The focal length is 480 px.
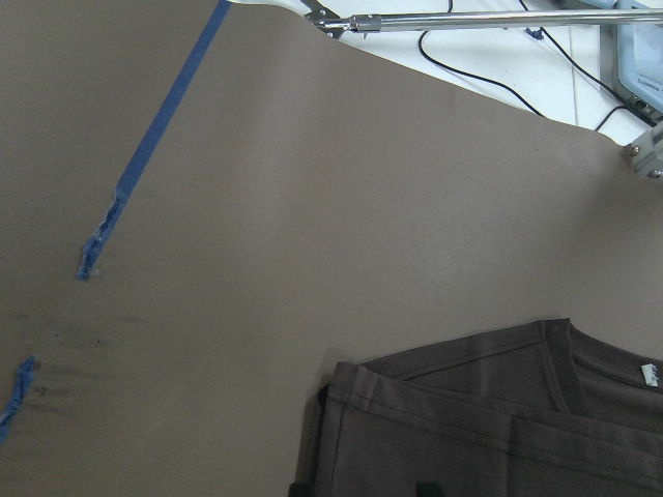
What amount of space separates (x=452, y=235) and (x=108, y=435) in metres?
0.24

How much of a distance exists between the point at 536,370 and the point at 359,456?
0.13 m

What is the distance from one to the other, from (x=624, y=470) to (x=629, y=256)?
16.3cm

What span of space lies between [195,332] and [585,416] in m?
0.24

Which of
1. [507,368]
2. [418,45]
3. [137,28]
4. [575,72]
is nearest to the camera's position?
[507,368]

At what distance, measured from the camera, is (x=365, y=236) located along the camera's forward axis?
1.051 ft

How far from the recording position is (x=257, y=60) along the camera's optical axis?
367 mm

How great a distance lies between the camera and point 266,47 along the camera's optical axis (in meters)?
0.38

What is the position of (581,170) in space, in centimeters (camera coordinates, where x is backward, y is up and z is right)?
(-40.5, 6.8, 21.0)

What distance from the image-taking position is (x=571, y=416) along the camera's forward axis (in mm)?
299

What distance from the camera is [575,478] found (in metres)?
0.28

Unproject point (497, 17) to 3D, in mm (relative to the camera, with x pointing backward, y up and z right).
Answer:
(-575, 281, 198)

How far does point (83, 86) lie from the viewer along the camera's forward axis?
317 millimetres

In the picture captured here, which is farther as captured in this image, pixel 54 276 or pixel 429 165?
pixel 429 165

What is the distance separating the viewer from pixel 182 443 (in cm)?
23.8

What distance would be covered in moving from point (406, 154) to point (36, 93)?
0.25 meters

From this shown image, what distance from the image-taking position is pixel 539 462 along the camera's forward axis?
280mm

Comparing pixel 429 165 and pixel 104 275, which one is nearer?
pixel 104 275

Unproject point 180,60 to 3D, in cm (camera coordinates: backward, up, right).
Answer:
(-34.7, 13.8, -10.9)

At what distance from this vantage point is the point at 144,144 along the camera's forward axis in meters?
0.31

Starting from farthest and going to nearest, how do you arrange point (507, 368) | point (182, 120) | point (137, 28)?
point (137, 28) > point (182, 120) > point (507, 368)

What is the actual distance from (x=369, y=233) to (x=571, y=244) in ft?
0.53

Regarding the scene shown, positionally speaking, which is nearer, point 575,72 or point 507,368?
point 507,368
